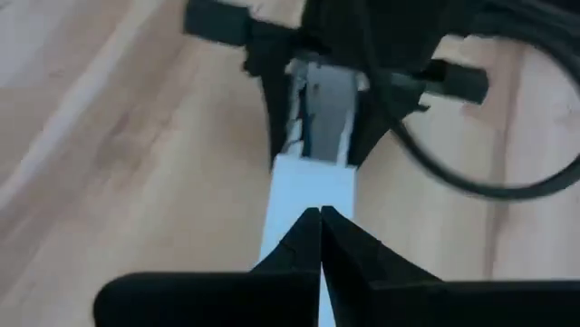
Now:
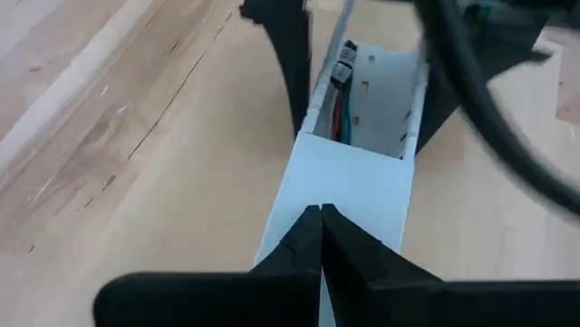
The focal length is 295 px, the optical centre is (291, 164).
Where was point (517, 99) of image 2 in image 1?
[419, 130]
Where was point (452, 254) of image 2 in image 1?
[376, 230]
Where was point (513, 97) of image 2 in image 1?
[416, 129]
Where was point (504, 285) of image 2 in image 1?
on the gripper
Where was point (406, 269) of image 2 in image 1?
on the gripper
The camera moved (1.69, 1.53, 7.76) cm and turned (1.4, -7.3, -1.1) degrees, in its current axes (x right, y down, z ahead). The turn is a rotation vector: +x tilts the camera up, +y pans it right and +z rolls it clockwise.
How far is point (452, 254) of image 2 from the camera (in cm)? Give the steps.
Same point in image 1: (376, 230)
Lens distortion: small
Without the rotation = (376, 230) rotated by (-1.4, 7.3, 1.1) degrees = (418, 243)
Disparity in x = 418 - 452 = -34 px
Pixels from centre = 418 - 291 = 127 px
Depth = (focal length * move right - pixels from centre * move ahead) / disparity = (295 * 1.69 - 127 * 7.76) / (-34) = (498.55 - 985.52) / (-34) = -486.97 / (-34) = 14.3 cm
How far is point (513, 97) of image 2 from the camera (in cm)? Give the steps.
Same point in image 1: (416, 129)
Lens distortion: small
Without the rotation = (416, 129) rotated by (-1.4, 7.3, 1.1) degrees = (463, 137)
Disparity in x = 463 - 513 = -50 px
Pixels from centre = 463 - 291 = 172 px
Depth = (focal length * move right - pixels from centre * move ahead) / disparity = (295 * 1.69 - 172 * 7.76) / (-50) = (498.55 - 1334.72) / (-50) = -836.17 / (-50) = 16.7 cm
